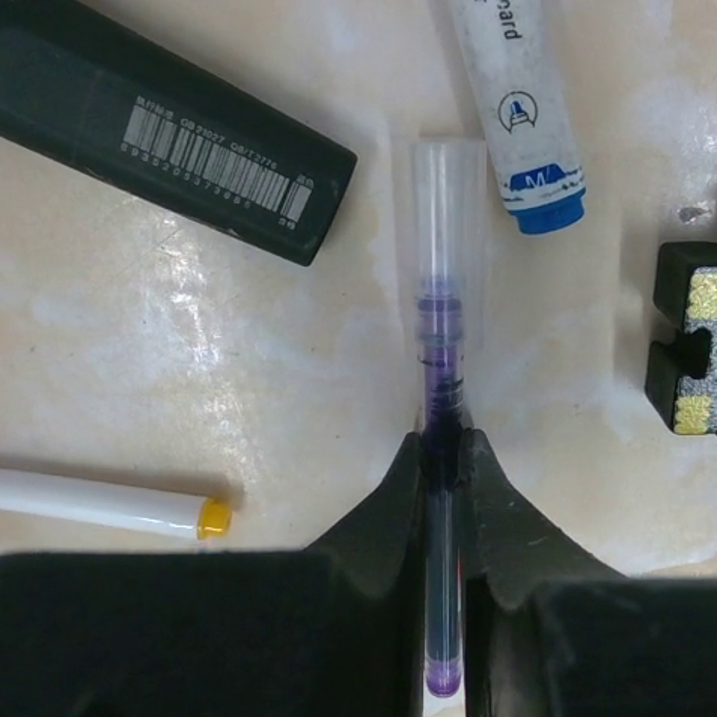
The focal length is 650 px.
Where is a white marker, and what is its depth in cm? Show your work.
Position in the image: (502, 30)
Endpoints: (482, 120), (564, 99)
Apparent size = √((564 − 482)² + (120 − 99)²) = 85 px
Physical size ≈ 1.5 cm
Distance from the camera = focal length × physical size / apparent size = 650 × 1.5 / 85 = 11.5 cm
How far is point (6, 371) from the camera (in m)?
0.144
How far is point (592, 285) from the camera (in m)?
0.138
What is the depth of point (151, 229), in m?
0.132
